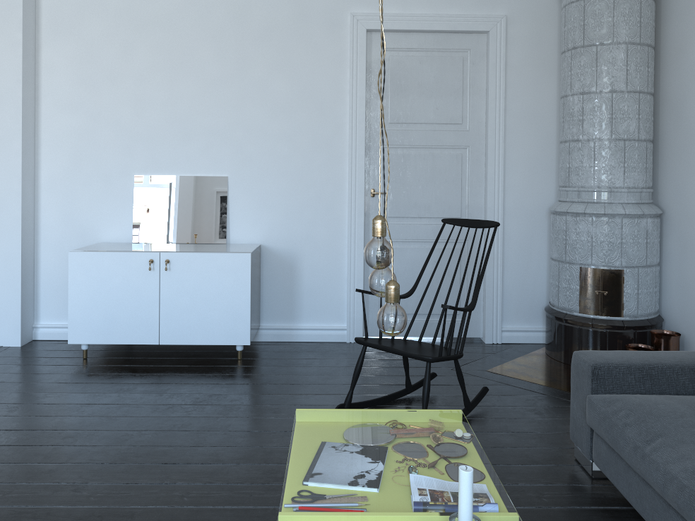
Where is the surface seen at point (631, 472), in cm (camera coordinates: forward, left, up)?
(232, -101, -75)

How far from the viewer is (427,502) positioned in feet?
32.9

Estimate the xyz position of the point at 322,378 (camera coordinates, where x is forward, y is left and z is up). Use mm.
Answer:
(3952, 155, -718)

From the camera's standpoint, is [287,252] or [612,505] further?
[287,252]

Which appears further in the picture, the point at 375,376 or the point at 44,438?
the point at 375,376

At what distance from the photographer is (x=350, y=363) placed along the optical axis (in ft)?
13.9

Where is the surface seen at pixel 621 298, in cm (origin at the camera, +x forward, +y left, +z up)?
(409, -177, -24)

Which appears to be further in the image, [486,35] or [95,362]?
[486,35]

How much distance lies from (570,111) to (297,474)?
6798mm

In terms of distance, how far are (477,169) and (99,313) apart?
288 centimetres

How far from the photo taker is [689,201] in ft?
12.7

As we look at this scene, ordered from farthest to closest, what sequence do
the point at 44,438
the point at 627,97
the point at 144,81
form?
the point at 144,81, the point at 627,97, the point at 44,438

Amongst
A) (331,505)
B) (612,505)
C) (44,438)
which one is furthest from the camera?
(331,505)

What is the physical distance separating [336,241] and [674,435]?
286 cm

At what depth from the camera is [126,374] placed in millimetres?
3976

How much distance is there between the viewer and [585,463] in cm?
277

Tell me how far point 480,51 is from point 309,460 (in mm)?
6614

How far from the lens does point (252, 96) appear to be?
4546 millimetres

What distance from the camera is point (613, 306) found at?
411cm

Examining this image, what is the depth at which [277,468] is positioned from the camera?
2.77 meters

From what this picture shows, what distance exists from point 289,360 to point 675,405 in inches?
98.0

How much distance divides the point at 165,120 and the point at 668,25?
11.8ft

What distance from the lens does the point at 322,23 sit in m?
4.48
